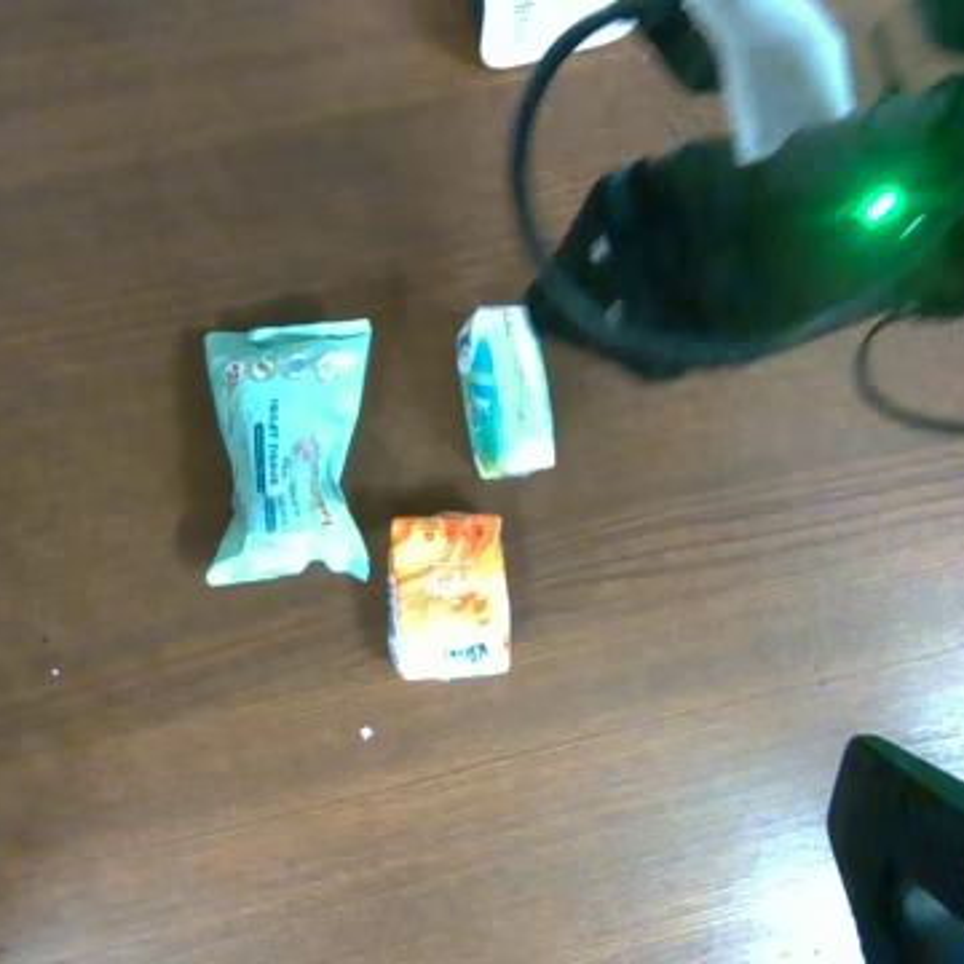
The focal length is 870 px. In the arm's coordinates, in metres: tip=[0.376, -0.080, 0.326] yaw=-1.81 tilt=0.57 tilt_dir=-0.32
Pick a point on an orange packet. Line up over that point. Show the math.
Orange packet: at (451, 644)
Going straight down, the gripper lands at: (370, 627)
Gap right in the picture ≈ 0.037 m
Gap up in the picture ≈ -0.005 m
Picture right, in the arm's axes = (cos(yaw), sin(yaw)) = (cos(-1.81), sin(-1.81)) = (-0.237, -0.972)
Picture up, in the arm's axes = (-sin(yaw), cos(yaw)) = (0.972, -0.237)
Move = gap right × picture right + gap up × picture up = 0.037 × (-0.237, -0.972) + (-0.005) × (0.972, -0.237) = (-0.014, -0.035) m
Goal = tip + move = (0.376, -0.080) + (-0.014, -0.035) = (0.362, -0.115) m
Distance to move = √((-0.014)² + (-0.035)²) = 0.038 m
Lined up to begin with (within 0.02 m)? 0.038 ≥ 0.02, so no
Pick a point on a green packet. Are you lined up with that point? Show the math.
Green packet: at (285, 373)
Going straight down, the gripper lands at: (370, 627)
Gap right in the picture ≈ -0.041 m
Gap up in the picture ≈ 0.116 m
Picture right, in the arm's axes = (cos(yaw), sin(yaw)) = (cos(-1.81), sin(-1.81)) = (-0.237, -0.972)
Picture up, in the arm's axes = (-sin(yaw), cos(yaw)) = (0.972, -0.237)
Move = gap right × picture right + gap up × picture up = -0.041 × (-0.237, -0.972) + 0.116 × (0.972, -0.237) = (0.122, 0.012) m
Goal = tip + move = (0.376, -0.080) + (0.122, 0.012) = (0.498, -0.068) m
Distance to move = √(0.122² + 0.012²) = 0.123 m
Lined up (within 0.02 m)? 0.123 ≥ 0.02, so no
